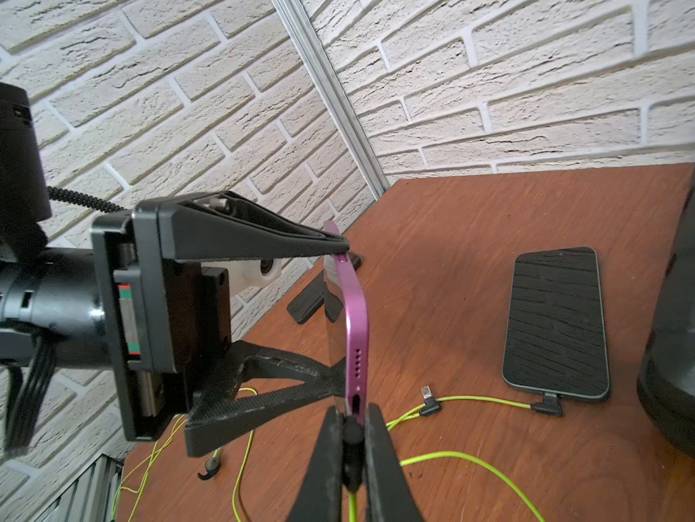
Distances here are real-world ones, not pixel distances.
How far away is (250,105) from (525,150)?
1.585ft

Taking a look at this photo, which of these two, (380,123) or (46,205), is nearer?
(46,205)

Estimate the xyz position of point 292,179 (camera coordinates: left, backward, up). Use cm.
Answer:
(11.5, -62.2, 16.3)

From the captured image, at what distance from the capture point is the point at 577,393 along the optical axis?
0.204 meters

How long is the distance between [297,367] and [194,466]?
11.86 inches

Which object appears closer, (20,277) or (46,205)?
(20,277)

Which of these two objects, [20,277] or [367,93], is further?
[367,93]

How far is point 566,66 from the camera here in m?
0.328

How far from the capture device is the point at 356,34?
1.690 ft

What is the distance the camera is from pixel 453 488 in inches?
8.26

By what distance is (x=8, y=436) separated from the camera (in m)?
0.126

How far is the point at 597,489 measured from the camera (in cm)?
17.2

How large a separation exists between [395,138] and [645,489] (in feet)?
1.890

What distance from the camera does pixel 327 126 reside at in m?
0.648

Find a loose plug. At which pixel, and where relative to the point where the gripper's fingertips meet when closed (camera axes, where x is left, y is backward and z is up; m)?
(428, 403), offset (-0.068, -0.161, -0.067)

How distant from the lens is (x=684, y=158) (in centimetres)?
30.1

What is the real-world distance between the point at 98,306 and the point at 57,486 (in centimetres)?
59.0

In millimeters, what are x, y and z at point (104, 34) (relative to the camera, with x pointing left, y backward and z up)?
(359, -436, 314)
